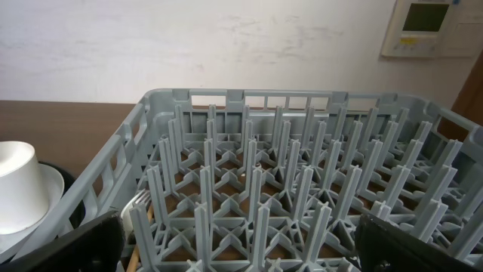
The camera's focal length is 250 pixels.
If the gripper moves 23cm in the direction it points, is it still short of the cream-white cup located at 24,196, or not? no
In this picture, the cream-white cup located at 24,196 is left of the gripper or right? left
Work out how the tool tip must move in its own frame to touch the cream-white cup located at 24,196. 22.1cm to the left; 8.9cm down; 12.6cm forward
